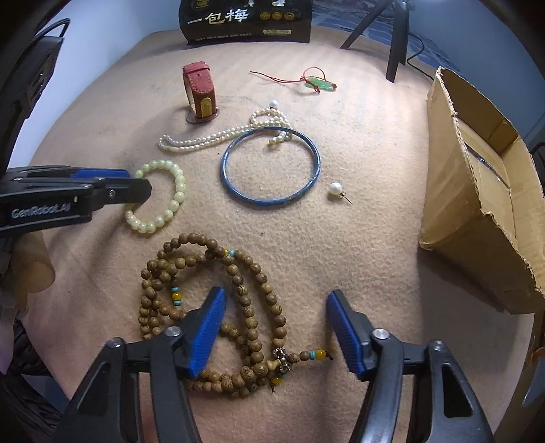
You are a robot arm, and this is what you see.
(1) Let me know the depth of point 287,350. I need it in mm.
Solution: Somewhere near 106 mm.
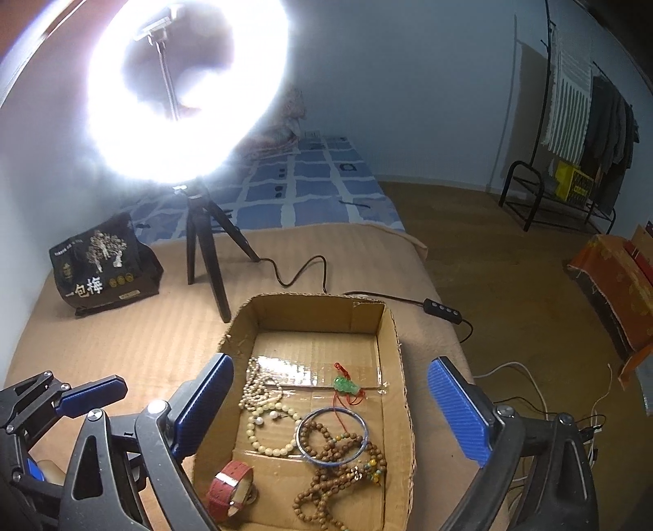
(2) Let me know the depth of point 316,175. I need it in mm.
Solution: Somewhere near 777 mm.
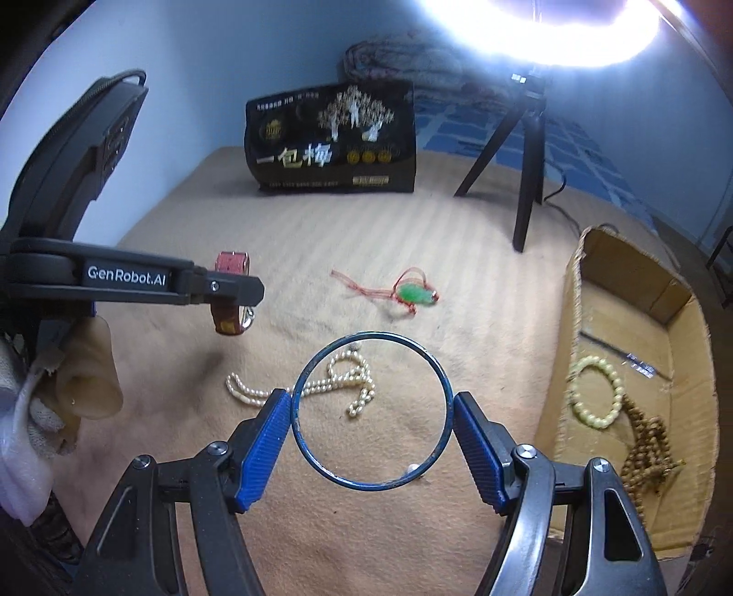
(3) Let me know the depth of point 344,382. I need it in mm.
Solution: Somewhere near 198 mm.
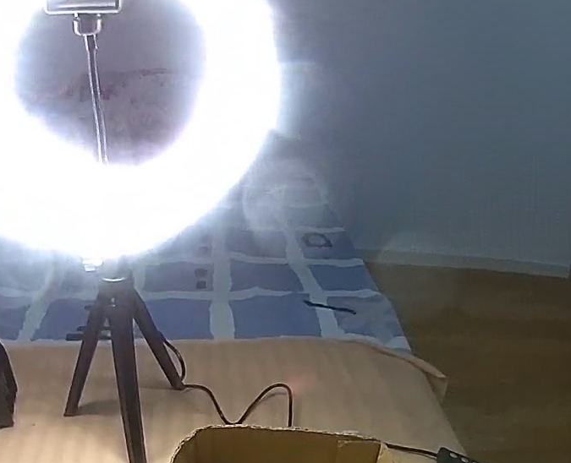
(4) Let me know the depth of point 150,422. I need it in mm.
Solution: Somewhere near 499 mm.
